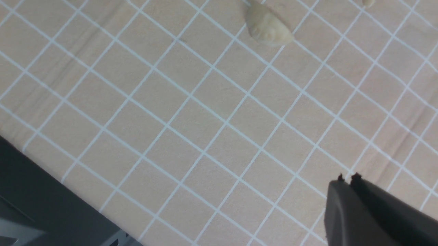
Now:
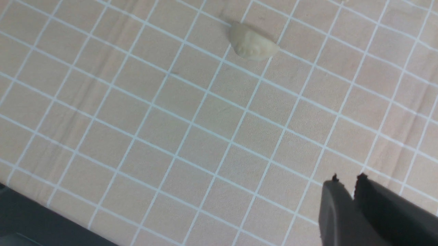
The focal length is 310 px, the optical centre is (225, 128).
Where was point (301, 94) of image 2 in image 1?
[305, 89]
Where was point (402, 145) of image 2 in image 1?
[390, 158]
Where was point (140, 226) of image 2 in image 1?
[116, 189]
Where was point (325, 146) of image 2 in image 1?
[316, 145]
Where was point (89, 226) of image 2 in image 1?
[62, 179]
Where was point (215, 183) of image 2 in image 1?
[201, 160]
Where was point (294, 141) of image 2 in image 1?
[288, 134]
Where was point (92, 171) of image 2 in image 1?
[78, 123]
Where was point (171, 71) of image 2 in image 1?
[179, 38]
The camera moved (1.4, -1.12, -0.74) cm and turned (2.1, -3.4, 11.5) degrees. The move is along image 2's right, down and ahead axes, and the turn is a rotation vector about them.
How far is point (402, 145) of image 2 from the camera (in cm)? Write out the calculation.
In image 1: (390, 158)
Lens distortion: small
Without the rotation = (390, 158) rotated by (-2.1, 3.4, -11.5) degrees = (419, 134)
Shift in x = 419 − 402 = 17 px
Pixels from centre = 419 − 225 = 194 px
Depth = (focal length × move right − pixels from centre × move ahead) / shift = (310 × 1.4 − 194 × (-0.74)) / 17 = (434 − (-143.56)) / 17 = 577.56 / 17 = 34.0 cm
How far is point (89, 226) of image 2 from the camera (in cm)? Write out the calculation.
In image 1: (62, 179)
Lens distortion: small
Without the rotation = (62, 179) rotated by (-2.1, 3.4, -11.5) degrees = (98, 218)
Shift in x = 98 − 89 = 9 px, too small to triangulate
Depth by eye ≈ 32.8 cm
